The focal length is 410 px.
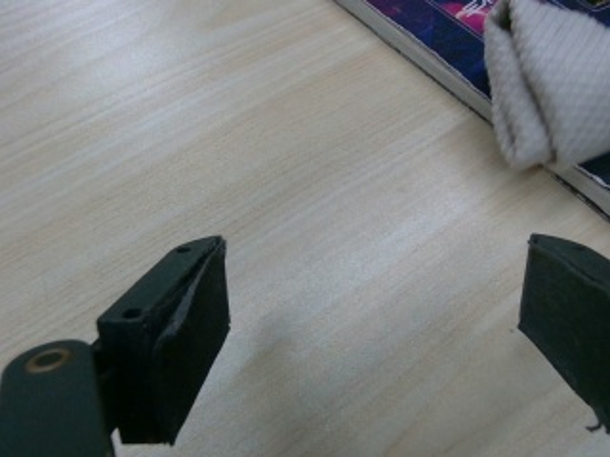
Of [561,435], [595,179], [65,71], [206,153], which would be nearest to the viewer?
[561,435]

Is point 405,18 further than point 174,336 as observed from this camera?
Yes

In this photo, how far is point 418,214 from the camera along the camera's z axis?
13.7 centimetres

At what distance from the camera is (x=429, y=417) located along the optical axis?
110 millimetres

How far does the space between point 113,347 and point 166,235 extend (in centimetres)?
7.9

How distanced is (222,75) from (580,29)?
129 millimetres

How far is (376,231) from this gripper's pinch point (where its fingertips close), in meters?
0.025

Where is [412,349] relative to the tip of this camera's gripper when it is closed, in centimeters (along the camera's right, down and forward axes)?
(1.1, 2.9, 0.7)

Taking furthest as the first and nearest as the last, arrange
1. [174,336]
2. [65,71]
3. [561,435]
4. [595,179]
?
[65,71] > [595,179] > [561,435] > [174,336]

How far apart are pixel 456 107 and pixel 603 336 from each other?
111 mm

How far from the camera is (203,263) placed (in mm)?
86

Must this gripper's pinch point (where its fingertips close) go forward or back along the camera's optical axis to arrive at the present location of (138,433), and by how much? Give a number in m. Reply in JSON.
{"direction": "back", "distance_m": 0.041}

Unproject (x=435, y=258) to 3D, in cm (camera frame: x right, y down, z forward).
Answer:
(4.2, 0.9, 12.9)

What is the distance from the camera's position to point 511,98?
4.85 inches

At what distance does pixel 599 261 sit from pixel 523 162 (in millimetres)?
61

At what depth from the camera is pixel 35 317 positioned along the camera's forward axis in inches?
5.25

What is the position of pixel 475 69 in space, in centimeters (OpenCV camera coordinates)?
(6.5, -6.1, 15.2)

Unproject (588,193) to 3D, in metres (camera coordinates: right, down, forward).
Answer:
(0.094, -0.012, 0.128)

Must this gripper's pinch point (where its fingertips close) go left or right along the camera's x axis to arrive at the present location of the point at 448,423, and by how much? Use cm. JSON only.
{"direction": "right", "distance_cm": 1.8}

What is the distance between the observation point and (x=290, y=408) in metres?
0.115

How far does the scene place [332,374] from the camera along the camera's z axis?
11.7cm

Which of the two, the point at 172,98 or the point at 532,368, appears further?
the point at 172,98

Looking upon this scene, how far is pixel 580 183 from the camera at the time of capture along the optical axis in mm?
129

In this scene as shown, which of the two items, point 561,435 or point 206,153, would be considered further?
point 206,153

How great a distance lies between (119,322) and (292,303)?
0.223ft

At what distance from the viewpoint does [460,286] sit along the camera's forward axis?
12.5 centimetres

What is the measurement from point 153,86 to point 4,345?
0.105 m
